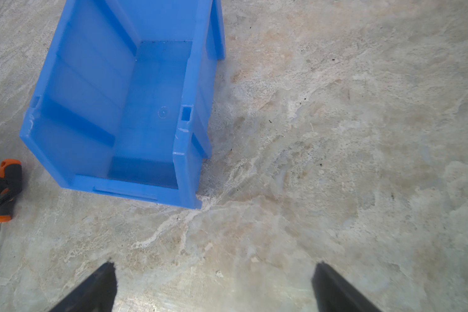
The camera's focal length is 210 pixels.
To be level with the smooth blue plastic bin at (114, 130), the gripper must still advance 21.1 cm.
The z-distance from the camera to the screwdriver is 28.7 cm.
The left-right offset of the screwdriver with respect to the end effector is 27.9 cm to the left.
The left-right offset of the smooth blue plastic bin with respect to the end effector is 13.7 cm to the left.
